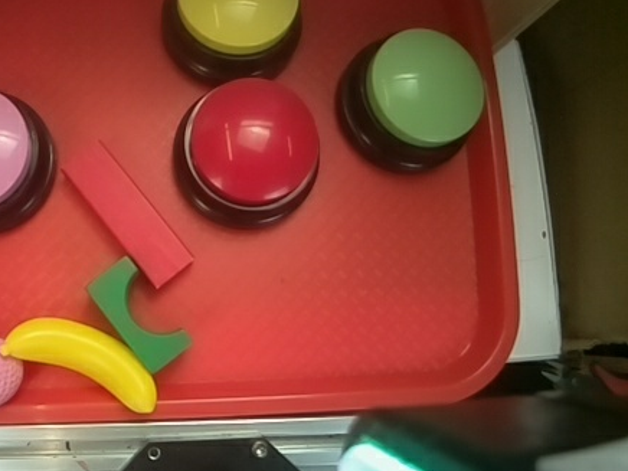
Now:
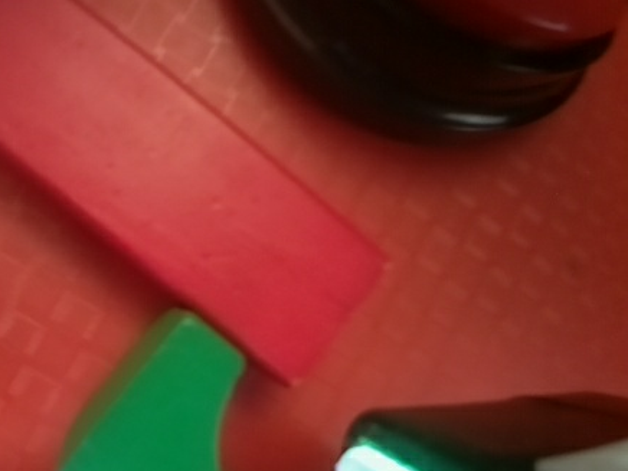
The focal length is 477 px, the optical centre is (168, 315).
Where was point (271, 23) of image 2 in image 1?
[180, 180]
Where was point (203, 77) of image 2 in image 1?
[153, 193]
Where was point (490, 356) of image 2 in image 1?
[238, 304]
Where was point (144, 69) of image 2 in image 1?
[134, 190]
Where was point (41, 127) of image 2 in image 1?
[102, 201]
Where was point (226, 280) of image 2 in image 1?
[143, 252]
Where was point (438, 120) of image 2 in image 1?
[227, 219]
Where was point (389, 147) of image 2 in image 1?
[216, 225]
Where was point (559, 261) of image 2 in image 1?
[276, 277]
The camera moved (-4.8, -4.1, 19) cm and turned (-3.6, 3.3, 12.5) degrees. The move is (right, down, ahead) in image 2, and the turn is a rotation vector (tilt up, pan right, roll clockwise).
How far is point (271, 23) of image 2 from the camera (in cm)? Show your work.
Match in image 1: (180, 180)
Lens distortion: too large to triangulate
Estimated depth ≈ 8.8 cm
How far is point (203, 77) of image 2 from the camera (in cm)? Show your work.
Match in image 1: (153, 193)
Lens distortion: small
Without the rotation = (153, 193) rotated by (3.6, -3.3, -12.5) degrees = (95, 169)
Parallax in x = 95 - 203 = -108 px
Pixels from centre = 95 - 168 = -73 px
Depth = (focal length × move right - pixels from centre × move ahead) / parallax = (477 × (-4.8) - (-73) × 19) / (-108) = (-2289.6 - (-1387)) / (-108) = -902.6 / (-108) = 8.4 cm
